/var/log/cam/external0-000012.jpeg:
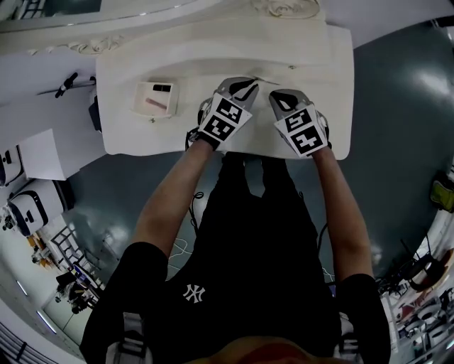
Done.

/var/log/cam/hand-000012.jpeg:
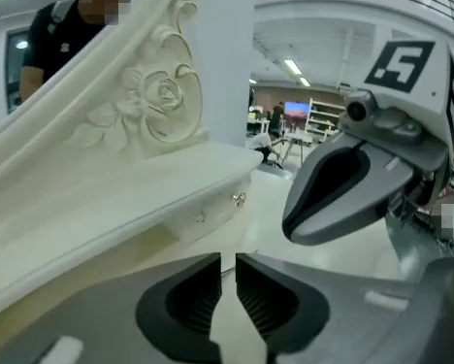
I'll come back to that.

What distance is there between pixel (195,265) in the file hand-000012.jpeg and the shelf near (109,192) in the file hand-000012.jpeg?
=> 12.1 centimeters
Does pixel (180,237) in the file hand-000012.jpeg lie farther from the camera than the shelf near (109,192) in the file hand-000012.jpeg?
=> Yes
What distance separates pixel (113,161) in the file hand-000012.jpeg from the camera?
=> 16.9 centimeters
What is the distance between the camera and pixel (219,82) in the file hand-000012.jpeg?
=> 32.8 centimeters
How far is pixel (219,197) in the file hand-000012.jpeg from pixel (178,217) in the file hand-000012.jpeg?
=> 5.7 centimeters
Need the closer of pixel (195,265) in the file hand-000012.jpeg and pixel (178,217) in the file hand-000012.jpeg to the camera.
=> Pixel (195,265) in the file hand-000012.jpeg
